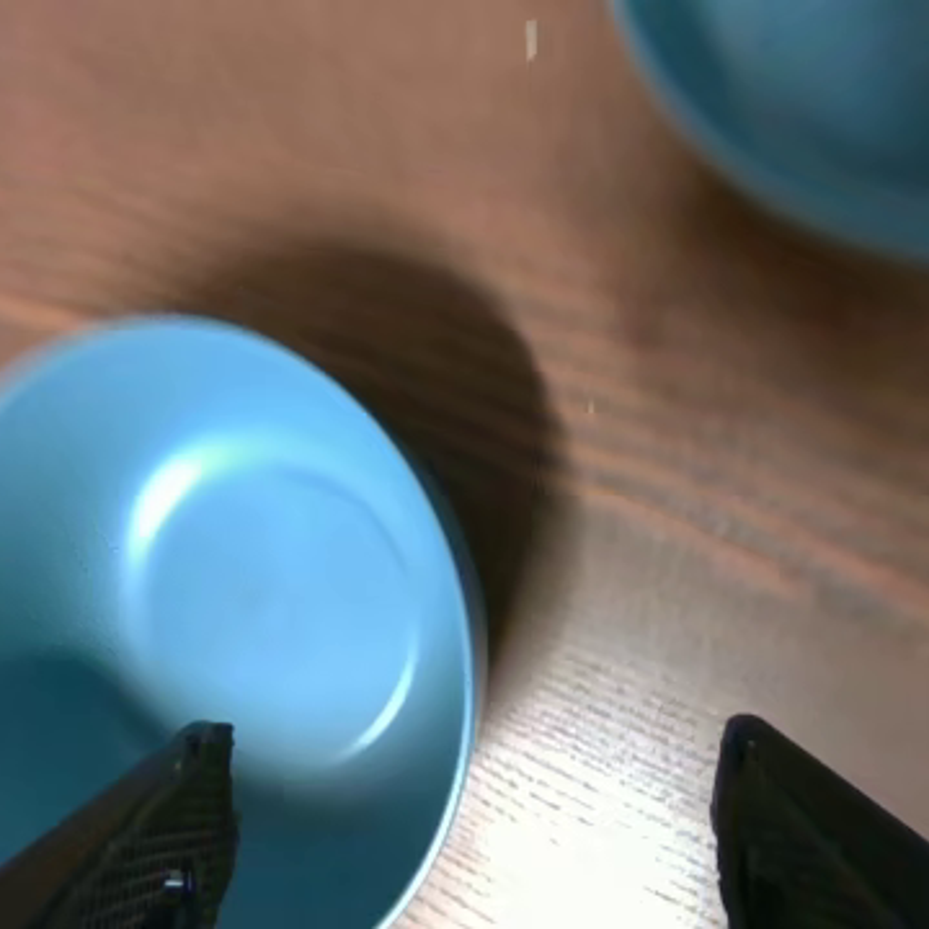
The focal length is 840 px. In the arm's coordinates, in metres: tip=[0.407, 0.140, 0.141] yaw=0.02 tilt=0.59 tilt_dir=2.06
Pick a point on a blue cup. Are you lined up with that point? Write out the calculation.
Blue cup: pixel (181, 563)
Spot straight below the gripper: (603, 616)
Error right in the picture ≈ -0.138 m
Error up in the picture ≈ 0.011 m
Picture right, in the arm's axes = (cos(yaw), sin(yaw)) = (cos(0.02), sin(0.02)) = (1.000, 0.020)
Picture up, in the arm's axes = (-sin(yaw), cos(yaw)) = (-0.020, 1.000)
Move = error right · picture right + error up · picture up = -0.138 · (1.000, 0.020) + 0.011 · (-0.020, 1.000) = (-0.138, 0.008) m
Goal = tip + move = (0.407, 0.140) + (-0.138, 0.008) = (0.269, 0.148) m
Length of the move = √((-0.138)² + 0.008²) = 0.138 m
Lined up (within 0.02 m)? 0.138 ≥ 0.02, so no
